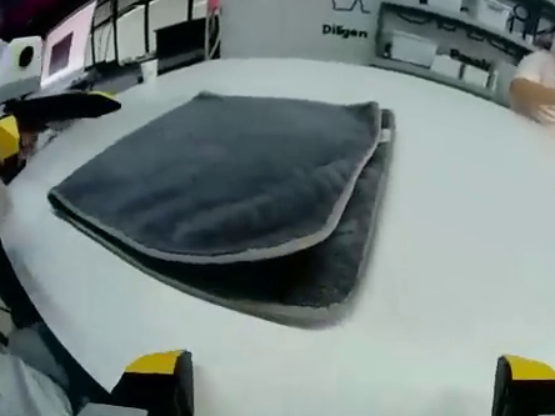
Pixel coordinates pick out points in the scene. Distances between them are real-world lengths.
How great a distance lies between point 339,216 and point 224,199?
9.6cm

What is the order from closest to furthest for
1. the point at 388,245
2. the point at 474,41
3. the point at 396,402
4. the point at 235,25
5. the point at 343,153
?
the point at 396,402 → the point at 388,245 → the point at 343,153 → the point at 474,41 → the point at 235,25

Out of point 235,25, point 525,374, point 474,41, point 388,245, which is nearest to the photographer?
point 525,374

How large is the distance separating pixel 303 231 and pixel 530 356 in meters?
0.179

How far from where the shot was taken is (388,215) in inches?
8.09

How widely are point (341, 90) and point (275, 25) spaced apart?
9.127 feet

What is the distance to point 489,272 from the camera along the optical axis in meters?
0.149

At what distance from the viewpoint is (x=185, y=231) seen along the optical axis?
188 millimetres

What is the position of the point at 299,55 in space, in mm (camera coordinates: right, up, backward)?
(164, 1799, -2751)

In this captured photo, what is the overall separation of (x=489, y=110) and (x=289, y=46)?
2.692 meters

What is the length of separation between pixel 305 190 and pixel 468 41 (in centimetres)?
321.1

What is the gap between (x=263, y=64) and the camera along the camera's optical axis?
92.7 cm

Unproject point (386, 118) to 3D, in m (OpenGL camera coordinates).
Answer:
(0.150, 0.133, -0.342)

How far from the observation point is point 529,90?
2.415 feet

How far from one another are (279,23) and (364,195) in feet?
10.432

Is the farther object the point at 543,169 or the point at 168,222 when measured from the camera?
the point at 543,169

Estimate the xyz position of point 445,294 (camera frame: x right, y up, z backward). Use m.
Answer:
(0.109, -0.056, -0.141)

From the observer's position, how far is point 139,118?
476mm

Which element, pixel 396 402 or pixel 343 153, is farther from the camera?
pixel 343 153

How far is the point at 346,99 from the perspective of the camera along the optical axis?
1.578 feet

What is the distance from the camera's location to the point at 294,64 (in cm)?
91.3

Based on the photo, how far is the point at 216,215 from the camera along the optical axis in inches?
7.91

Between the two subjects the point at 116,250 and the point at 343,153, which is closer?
the point at 116,250
